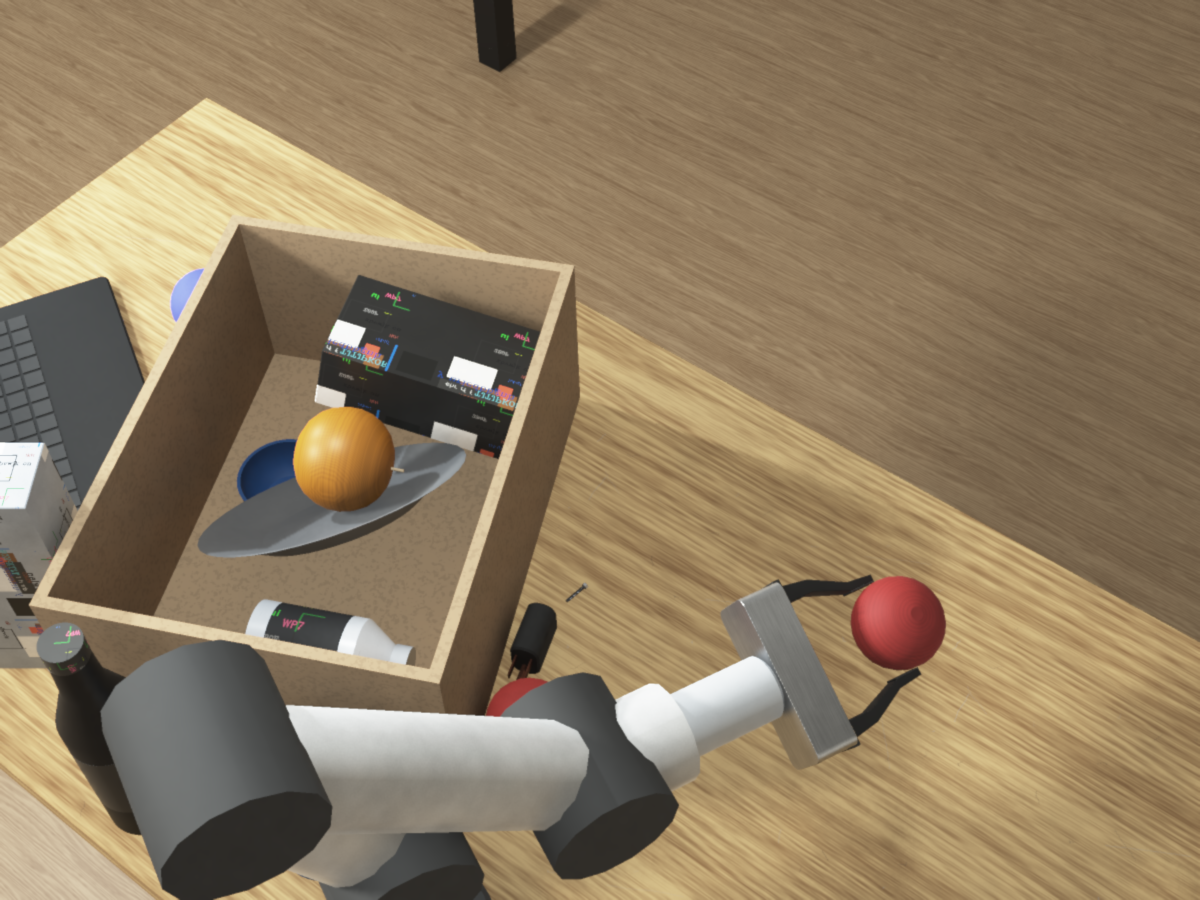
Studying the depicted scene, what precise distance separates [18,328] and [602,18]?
6.559ft

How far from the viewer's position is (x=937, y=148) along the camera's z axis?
297.0 cm

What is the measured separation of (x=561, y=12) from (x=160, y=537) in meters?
2.216

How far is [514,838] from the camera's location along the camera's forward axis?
3.827 feet

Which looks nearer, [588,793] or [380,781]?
[380,781]

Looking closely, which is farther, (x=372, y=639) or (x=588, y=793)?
(x=372, y=639)

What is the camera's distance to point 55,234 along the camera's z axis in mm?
1568

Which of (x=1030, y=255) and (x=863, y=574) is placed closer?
(x=863, y=574)

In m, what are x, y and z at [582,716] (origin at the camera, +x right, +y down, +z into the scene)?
(-0.011, 0.170, 1.000)

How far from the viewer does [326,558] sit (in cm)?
131.9

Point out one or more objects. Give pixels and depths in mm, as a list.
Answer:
- plug (533, 640): 1226 mm
- box (426, 365): 1258 mm

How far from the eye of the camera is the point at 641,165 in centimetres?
295.6

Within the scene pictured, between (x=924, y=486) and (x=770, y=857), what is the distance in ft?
4.622

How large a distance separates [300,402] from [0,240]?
169.3 cm

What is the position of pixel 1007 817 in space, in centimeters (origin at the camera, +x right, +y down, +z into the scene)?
(30.5, 27.5, 116.9)

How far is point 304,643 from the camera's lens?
1.202 metres

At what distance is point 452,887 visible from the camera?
94.4cm

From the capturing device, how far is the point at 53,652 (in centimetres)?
100.4
